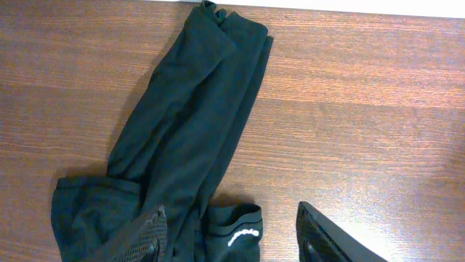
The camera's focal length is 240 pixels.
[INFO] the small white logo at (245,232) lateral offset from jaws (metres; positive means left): -0.018
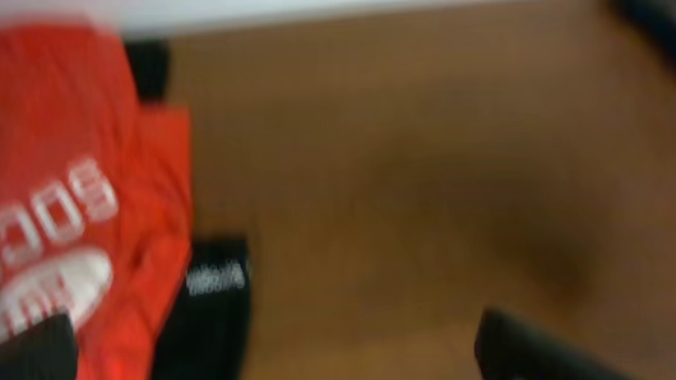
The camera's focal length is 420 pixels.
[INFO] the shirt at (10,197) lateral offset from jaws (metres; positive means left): +0.237
